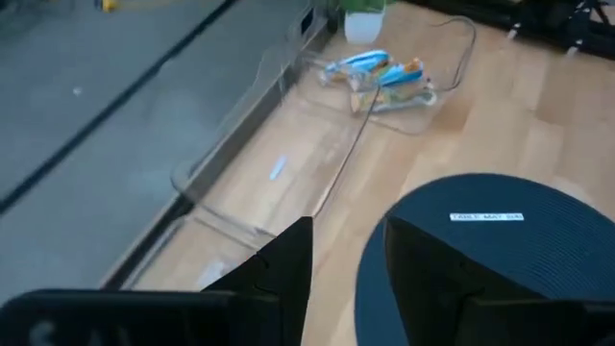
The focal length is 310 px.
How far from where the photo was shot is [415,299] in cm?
7.8

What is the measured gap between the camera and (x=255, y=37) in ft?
6.55

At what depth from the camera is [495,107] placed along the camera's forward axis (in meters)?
0.52

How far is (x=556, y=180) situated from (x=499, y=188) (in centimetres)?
8.9

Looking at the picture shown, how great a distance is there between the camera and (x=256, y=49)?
6.344 feet

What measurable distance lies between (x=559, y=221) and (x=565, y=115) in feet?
0.67

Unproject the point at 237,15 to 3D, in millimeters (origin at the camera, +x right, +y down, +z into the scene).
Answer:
(-496, -1099, 2119)

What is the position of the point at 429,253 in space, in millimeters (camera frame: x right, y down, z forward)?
(29, 19, 75)

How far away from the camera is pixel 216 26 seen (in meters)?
2.07

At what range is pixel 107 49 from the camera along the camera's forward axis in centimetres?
198.7

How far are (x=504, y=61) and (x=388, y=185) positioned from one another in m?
0.36

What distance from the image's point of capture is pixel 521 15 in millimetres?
597

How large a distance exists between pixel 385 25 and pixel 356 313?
21.69 inches

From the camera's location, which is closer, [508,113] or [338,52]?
[508,113]

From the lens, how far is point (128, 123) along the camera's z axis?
5.483 ft

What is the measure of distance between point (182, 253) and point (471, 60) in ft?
1.94

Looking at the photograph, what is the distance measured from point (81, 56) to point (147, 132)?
33.97 inches

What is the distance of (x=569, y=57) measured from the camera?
1.887 ft

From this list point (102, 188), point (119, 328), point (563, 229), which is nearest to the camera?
point (119, 328)

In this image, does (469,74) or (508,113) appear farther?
(469,74)

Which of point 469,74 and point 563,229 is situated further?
point 469,74

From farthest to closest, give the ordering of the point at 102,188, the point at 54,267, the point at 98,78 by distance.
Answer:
the point at 98,78, the point at 102,188, the point at 54,267

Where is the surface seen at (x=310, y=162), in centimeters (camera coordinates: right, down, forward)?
(0.1, -2.0, 47.1)
